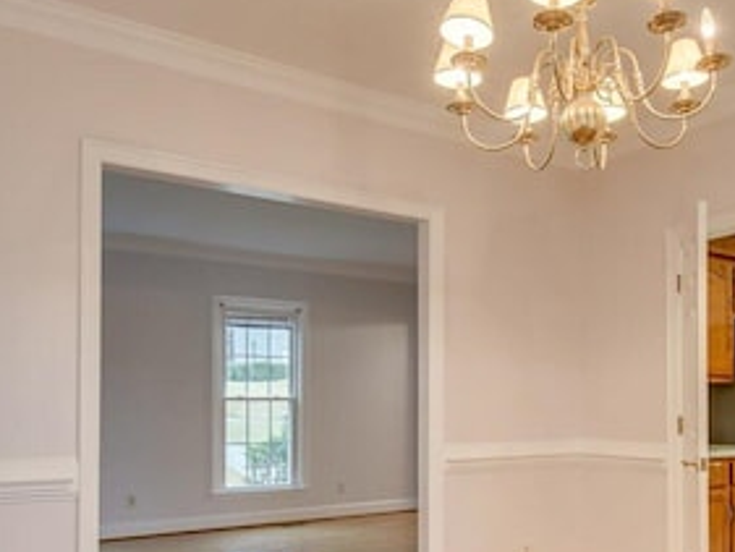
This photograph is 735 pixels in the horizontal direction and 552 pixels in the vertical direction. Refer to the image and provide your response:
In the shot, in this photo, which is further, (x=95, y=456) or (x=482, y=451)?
(x=482, y=451)

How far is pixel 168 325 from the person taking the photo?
25.6 feet

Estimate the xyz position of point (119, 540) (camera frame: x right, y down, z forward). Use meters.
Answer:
(-2.06, 2.26, 7.23)

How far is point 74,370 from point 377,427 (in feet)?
18.5

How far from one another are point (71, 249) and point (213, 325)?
4613mm

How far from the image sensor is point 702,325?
3.37 m

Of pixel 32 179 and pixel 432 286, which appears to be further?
pixel 432 286

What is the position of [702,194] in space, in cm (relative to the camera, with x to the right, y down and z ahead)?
(167, -41, 390)

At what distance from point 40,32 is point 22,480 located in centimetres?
168

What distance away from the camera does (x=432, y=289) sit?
4.20 m

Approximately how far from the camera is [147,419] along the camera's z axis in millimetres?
7622

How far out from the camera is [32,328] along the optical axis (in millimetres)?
3311

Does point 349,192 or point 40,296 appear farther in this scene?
point 349,192

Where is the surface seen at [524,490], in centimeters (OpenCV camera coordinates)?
(86, 118, 433)

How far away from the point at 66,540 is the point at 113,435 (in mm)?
4351

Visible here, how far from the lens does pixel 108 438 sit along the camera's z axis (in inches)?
294

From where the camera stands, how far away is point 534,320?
447cm

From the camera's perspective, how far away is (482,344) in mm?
4298

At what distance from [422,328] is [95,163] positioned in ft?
5.43

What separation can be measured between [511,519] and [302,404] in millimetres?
4334

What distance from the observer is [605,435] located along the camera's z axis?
14.2 ft
